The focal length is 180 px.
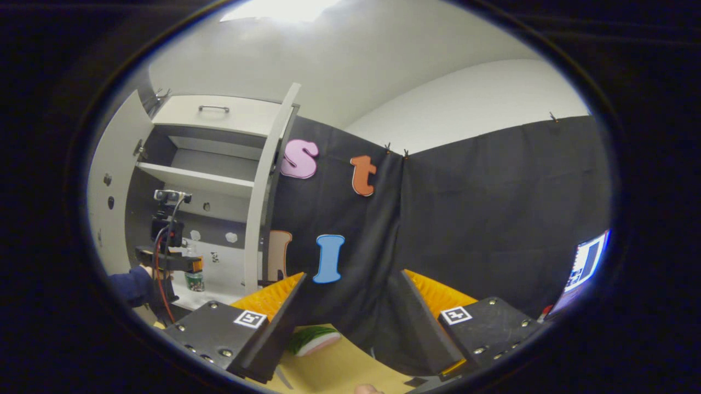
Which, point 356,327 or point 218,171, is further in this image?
point 356,327

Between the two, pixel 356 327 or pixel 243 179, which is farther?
pixel 356 327

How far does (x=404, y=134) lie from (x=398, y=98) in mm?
640

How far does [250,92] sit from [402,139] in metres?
1.77

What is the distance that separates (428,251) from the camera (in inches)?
33.33

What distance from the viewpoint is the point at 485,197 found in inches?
26.82

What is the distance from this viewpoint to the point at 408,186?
3.581 ft

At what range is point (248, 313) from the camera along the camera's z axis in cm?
6.6

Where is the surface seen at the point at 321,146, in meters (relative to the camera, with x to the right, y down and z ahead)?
(-0.164, -0.339, 0.909)

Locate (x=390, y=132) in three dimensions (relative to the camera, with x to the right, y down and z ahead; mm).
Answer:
(357, -720, 1480)

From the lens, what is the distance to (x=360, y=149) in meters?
1.04

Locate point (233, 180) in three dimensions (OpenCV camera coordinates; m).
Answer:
(-0.285, -0.054, 0.349)

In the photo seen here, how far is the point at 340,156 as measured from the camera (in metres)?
0.96

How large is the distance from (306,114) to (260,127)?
1.84 metres

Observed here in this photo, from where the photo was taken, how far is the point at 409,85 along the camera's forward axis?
4.312ft

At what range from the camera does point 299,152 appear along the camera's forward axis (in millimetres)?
828

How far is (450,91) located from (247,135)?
1514 millimetres

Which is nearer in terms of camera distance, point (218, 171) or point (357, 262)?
point (218, 171)

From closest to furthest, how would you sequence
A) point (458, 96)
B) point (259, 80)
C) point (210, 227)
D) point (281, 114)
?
point (281, 114), point (210, 227), point (458, 96), point (259, 80)

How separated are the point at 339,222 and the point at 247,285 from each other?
74.9 centimetres

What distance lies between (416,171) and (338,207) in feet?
1.93

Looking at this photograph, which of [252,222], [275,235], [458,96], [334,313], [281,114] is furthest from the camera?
[458,96]

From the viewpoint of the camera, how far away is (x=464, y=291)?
1.984ft
